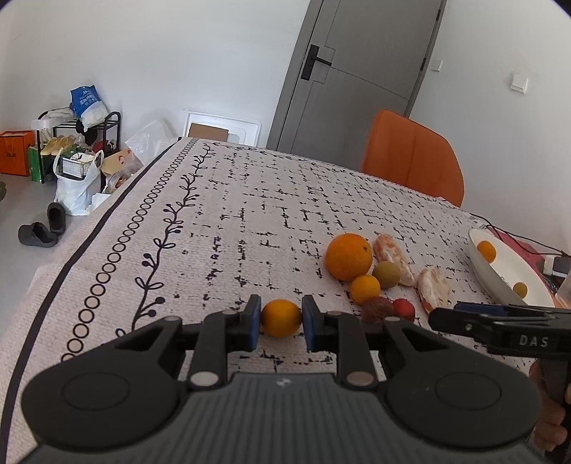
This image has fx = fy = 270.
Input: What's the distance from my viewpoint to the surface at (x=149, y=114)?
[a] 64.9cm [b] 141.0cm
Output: [b] 141.0cm
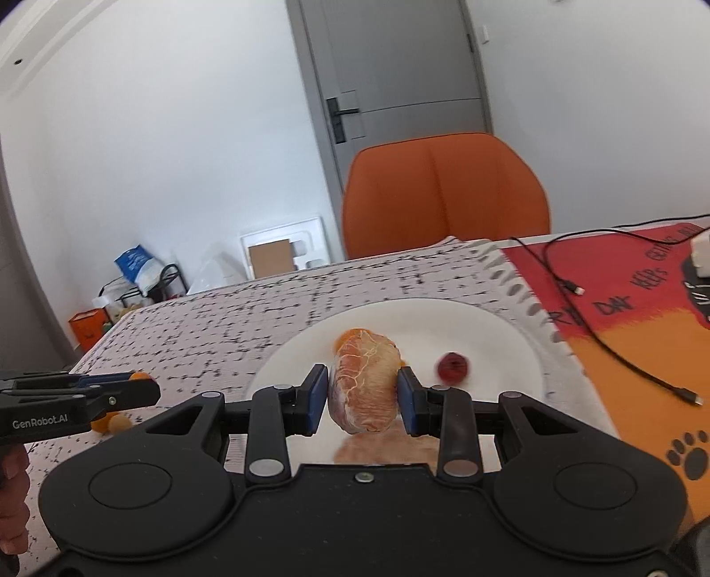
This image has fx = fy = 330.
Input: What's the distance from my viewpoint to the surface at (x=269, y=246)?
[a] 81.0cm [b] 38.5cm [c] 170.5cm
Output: [c] 170.5cm
